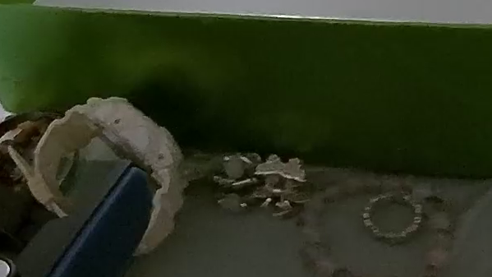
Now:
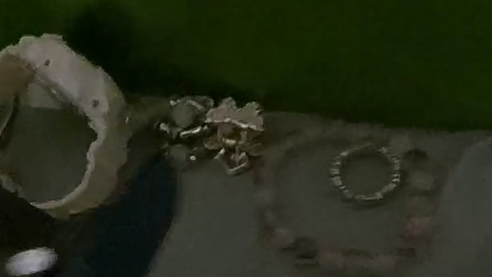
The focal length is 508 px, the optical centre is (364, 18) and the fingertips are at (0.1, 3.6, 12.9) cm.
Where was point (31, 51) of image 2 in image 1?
[100, 111]
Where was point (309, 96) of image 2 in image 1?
[343, 153]
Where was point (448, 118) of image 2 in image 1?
[462, 170]
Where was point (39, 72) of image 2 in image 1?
[108, 129]
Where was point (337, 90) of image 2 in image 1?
[368, 147]
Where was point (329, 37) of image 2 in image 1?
[361, 108]
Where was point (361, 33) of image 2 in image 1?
[388, 105]
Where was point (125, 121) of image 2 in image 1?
[184, 173]
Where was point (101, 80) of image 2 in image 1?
[164, 137]
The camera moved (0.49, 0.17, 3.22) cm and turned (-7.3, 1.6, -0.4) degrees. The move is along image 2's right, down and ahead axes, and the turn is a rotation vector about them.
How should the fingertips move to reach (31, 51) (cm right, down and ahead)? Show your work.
Match in image 1: (100, 111)
Lens distortion: too large to triangulate
Depth by eye ~ 14.4 cm
Right of the camera ~ -11.2 cm
Down from the camera ~ 1.1 cm
Offset = (right, down, depth) - fingertips = (-11.2, 1.1, 14.4) - (0.1, 3.6, 12.9) = (-11.3, -2.5, 1.5) cm
Would the fingertips close on that exact spot? no
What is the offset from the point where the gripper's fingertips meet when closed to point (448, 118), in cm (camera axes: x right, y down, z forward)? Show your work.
Match in image 1: (462, 170)
Lens distortion: too large to triangulate
Depth by eye ~ 16.3 cm
Right of the camera = (x - centre x) * depth / focal length = (448 - 364) * 16.3 / 508 = 2.7 cm
Down from the camera = (y - centre y) * depth / focal length = (118 - 18) * 16.3 / 508 = 3.2 cm
Offset = (right, down, depth) - fingertips = (2.7, 3.2, 16.3) - (0.1, 3.6, 12.9) = (2.6, -0.4, 3.4) cm
Would the fingertips close on that exact spot? no
